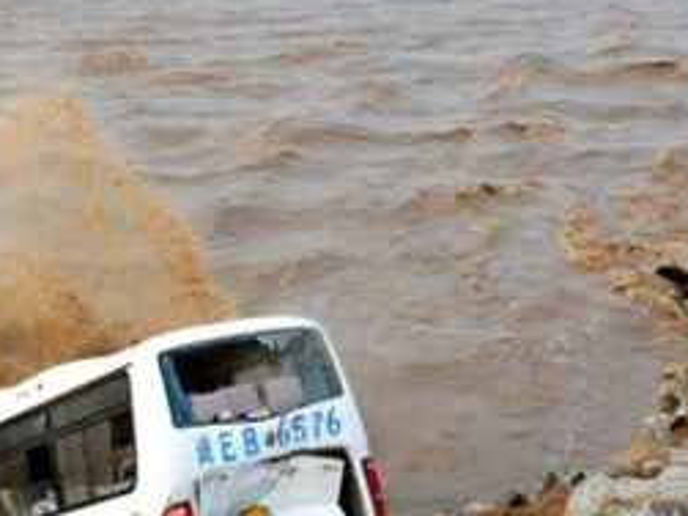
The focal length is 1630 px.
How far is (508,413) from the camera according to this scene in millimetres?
16139

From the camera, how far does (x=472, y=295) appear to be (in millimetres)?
19225

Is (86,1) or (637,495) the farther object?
(86,1)

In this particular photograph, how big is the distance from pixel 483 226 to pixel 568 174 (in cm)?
295

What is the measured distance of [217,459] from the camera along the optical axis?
31.7ft

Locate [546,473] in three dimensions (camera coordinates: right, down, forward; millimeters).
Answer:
(1773, 1889, 14410)

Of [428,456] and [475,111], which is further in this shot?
[475,111]

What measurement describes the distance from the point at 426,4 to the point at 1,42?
10130mm

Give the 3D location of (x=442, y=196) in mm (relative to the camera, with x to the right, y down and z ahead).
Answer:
(1336, -834, 22572)

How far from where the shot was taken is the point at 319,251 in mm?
20641

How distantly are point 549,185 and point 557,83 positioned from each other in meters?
6.58

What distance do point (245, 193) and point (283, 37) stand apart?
10791 millimetres

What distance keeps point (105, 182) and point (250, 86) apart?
645 cm

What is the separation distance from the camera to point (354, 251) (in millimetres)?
20754

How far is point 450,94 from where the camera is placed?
2847 centimetres

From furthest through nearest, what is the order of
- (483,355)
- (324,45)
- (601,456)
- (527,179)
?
(324,45) → (527,179) → (483,355) → (601,456)

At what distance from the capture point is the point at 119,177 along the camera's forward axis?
76.1 feet

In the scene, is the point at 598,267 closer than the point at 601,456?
No

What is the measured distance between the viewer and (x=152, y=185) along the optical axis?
23.0 meters

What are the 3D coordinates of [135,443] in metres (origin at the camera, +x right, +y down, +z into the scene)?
(-1.25, 1.11, 9.71)

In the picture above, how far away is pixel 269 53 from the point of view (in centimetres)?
3135

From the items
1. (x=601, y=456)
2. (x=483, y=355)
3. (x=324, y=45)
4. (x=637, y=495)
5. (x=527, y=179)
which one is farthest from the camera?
(x=324, y=45)

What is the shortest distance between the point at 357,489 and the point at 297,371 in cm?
85
